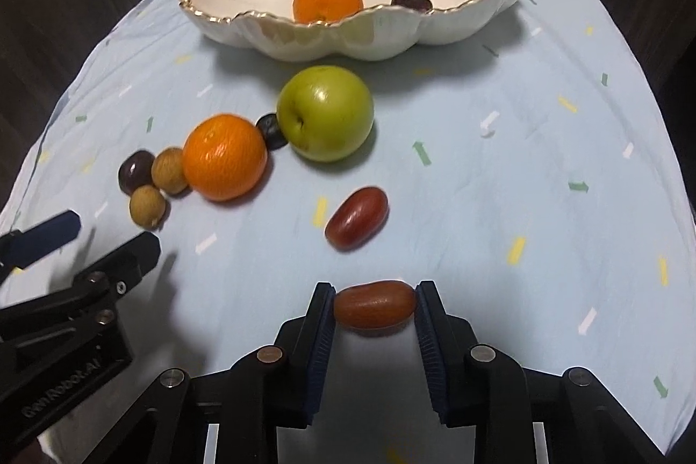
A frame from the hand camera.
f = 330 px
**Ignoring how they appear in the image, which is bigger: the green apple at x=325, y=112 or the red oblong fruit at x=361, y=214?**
the green apple

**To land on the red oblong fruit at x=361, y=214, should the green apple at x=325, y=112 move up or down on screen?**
down

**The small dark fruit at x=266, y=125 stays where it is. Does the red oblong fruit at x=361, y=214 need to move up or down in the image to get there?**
up

